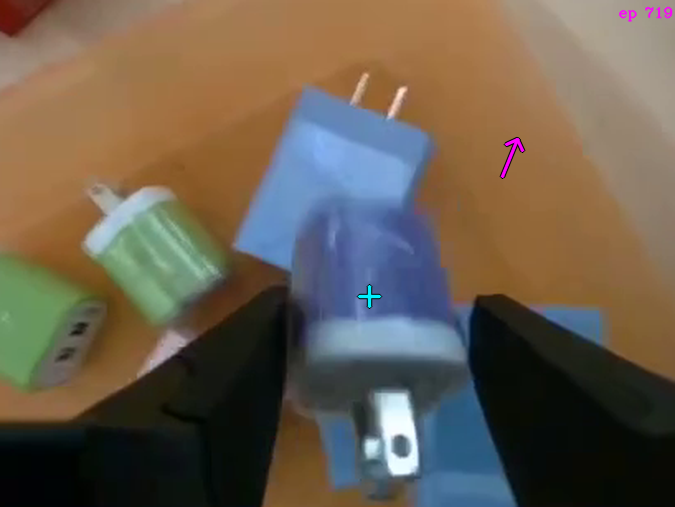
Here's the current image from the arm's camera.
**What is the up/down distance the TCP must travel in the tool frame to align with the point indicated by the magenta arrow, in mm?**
14 up

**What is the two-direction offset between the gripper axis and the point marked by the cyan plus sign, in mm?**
4 left / 10 up

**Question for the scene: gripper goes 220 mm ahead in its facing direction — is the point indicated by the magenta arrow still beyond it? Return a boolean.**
False

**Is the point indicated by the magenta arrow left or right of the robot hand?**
right

